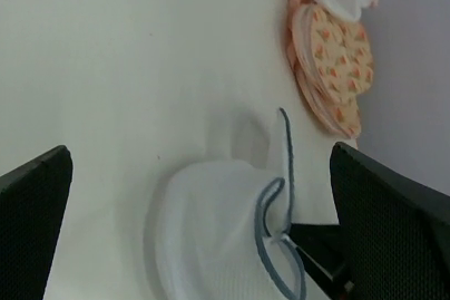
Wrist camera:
Query: gripper pushed 90 millimetres where it points... still short of the laundry bag at (231, 269)? Return a boolean.
Result: False
Query: Relative to the TCP, is the laundry bag at (231, 269) off to the right? Return a boolean.
Result: True
